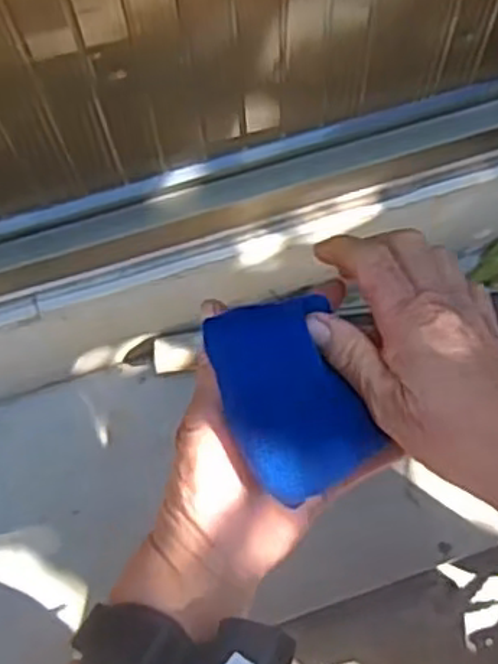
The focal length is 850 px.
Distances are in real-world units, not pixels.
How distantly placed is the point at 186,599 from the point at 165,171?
31.5 centimetres

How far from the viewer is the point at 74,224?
621mm

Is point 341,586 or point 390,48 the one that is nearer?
point 341,586

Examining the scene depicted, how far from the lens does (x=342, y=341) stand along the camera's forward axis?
0.413 m

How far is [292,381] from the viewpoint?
0.413m

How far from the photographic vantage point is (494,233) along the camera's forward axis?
0.769m

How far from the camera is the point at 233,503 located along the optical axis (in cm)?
42.0

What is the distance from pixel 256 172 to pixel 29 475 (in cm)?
33.7

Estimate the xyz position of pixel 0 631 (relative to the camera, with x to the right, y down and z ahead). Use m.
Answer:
(-0.207, 0.251, 0.710)

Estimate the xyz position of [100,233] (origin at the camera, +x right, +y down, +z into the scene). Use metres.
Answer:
(-0.108, -0.072, 0.632)

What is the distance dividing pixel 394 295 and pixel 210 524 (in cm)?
14.4

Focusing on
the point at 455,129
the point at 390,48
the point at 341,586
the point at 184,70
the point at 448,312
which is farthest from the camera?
the point at 390,48

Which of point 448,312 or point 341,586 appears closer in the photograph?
point 448,312

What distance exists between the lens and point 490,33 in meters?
0.570

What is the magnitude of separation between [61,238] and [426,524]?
1.280 feet

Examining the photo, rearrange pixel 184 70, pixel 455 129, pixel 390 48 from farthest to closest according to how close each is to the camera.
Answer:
pixel 390 48 > pixel 455 129 > pixel 184 70

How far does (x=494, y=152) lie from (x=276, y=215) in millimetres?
177

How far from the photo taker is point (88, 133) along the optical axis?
21.68 inches

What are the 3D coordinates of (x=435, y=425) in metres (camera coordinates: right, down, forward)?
(0.085, 0.043, 0.384)

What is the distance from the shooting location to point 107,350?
29.43 inches

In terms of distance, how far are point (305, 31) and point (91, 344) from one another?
16.41 inches

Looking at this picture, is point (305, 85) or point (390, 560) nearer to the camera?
point (390, 560)

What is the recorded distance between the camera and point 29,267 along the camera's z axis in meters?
0.634
